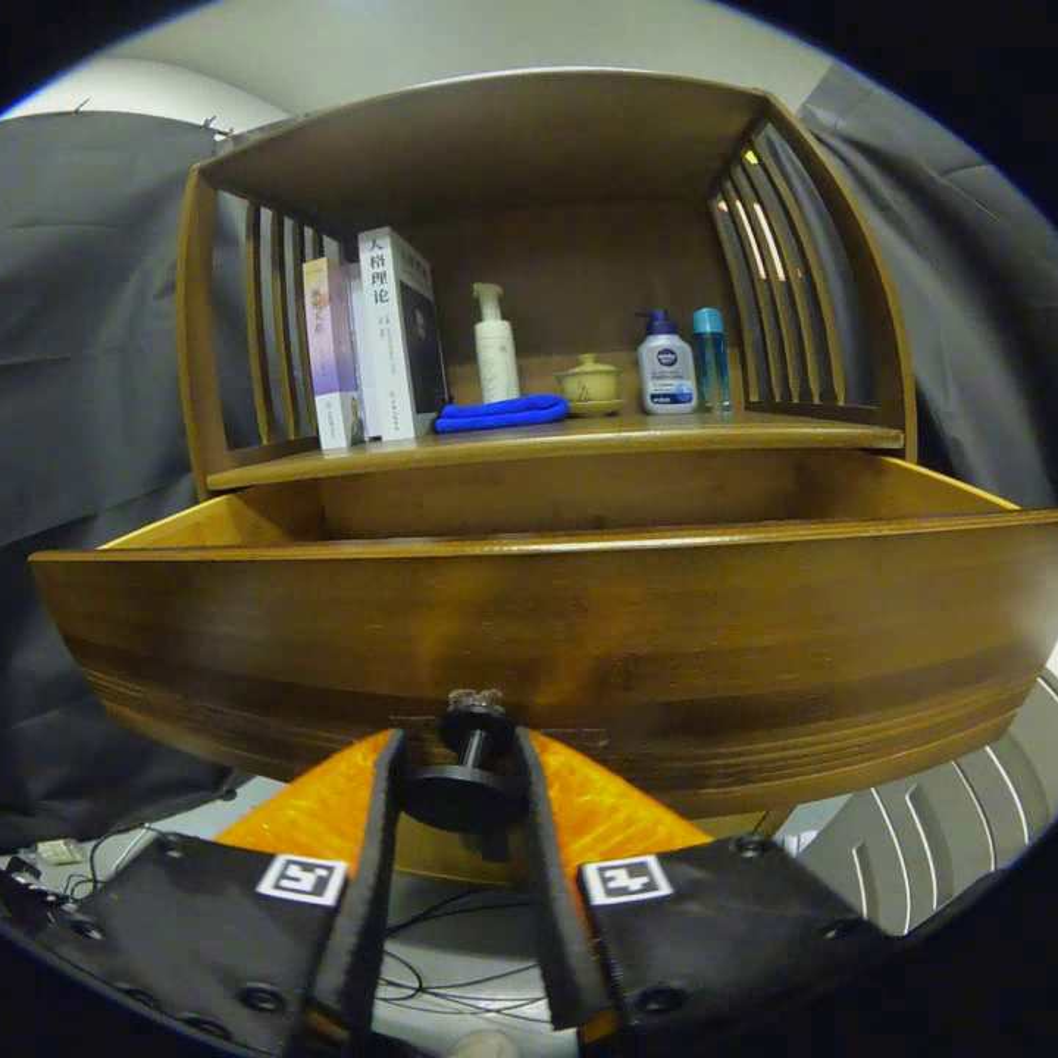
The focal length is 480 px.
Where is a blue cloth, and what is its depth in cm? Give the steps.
Location: (526, 409)
Opposite edges: (436, 419), (566, 405)
Span in pixels = √((566 − 436)² + (419 − 405)²) = 131 px
Physical span ≈ 13.5 cm
Distance = focal length × physical span / span in pixels = 480 × 13.5 / 131 = 49.5 cm
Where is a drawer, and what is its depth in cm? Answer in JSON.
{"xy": [761, 619], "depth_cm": 11.8}
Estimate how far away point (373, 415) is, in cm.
49.1
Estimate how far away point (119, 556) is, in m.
0.165
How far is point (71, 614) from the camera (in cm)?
19.2
